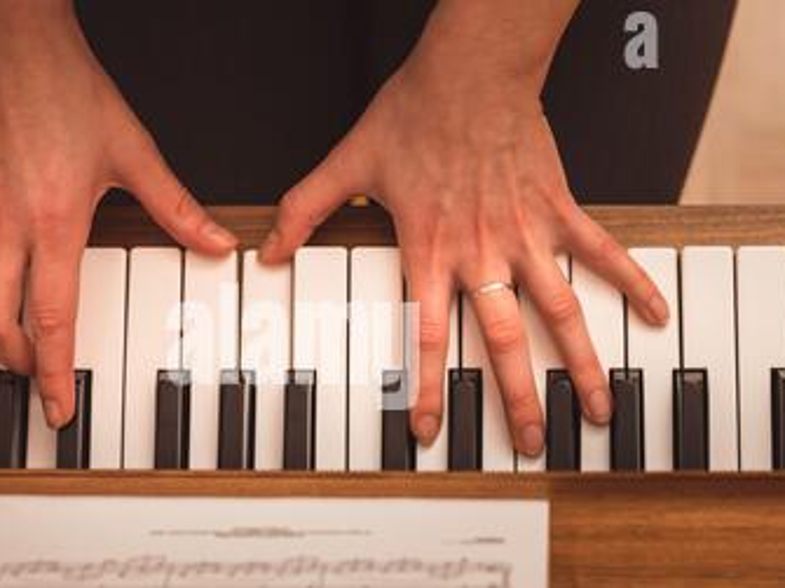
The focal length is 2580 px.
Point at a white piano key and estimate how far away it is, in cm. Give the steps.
Pixel: (713, 343)
Edges: (704, 249), (727, 469)
Span in the image = √((727 - 704)² + (469 - 249)²) = 221 px
Physical span ≈ 9.7 cm
Distance = focal length · physical span / span in the image = 2580 · 9.7 / 221 = 113.2 cm
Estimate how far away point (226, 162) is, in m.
1.34
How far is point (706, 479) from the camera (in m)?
1.11
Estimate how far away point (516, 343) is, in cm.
112.2
